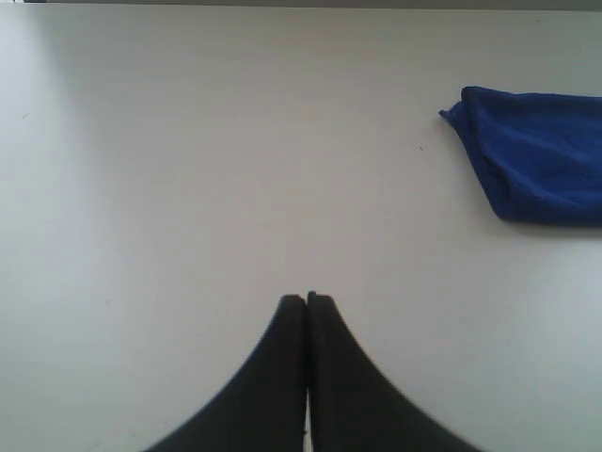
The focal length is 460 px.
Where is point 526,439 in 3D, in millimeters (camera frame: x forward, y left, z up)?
(220, -106, -110)

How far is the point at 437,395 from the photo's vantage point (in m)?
0.234

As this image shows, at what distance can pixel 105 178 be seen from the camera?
358 millimetres

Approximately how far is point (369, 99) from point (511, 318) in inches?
10.66

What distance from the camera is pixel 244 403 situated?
0.071 m

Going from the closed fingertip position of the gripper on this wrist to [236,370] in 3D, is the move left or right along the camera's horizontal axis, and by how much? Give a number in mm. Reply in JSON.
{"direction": "left", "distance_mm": 34}

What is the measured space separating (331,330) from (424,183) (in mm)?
293

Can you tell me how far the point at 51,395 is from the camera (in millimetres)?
225

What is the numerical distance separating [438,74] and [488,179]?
195 millimetres

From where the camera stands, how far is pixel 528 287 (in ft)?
0.955

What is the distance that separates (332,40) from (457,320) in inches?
16.32

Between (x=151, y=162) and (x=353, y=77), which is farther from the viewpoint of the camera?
(x=353, y=77)

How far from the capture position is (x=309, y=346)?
9.0 cm

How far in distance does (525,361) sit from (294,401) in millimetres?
223

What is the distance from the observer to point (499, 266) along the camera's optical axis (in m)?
0.304

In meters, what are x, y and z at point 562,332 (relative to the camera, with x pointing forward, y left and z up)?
(0.266, -0.149, -0.072)

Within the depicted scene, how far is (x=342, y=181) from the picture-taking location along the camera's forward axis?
367 mm

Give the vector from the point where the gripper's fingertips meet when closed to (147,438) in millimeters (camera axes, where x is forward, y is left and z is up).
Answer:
(92, 71, -74)

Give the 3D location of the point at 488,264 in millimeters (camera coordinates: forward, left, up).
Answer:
(305, -124, -38)

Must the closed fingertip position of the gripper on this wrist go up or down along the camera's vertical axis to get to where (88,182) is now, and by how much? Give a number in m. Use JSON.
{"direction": "up", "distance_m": 0.049}

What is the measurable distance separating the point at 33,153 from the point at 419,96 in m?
0.361

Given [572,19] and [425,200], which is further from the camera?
[572,19]

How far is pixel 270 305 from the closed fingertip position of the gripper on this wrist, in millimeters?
156

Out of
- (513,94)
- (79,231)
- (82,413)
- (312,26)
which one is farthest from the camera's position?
(312,26)

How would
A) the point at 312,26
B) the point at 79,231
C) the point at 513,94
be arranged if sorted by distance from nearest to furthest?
the point at 79,231 → the point at 513,94 → the point at 312,26

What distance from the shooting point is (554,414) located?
22.9 centimetres

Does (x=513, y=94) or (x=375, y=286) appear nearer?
(x=375, y=286)
